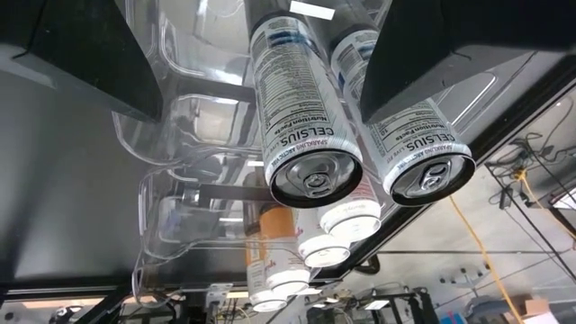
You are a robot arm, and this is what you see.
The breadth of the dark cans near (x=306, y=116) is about 0.052 m.
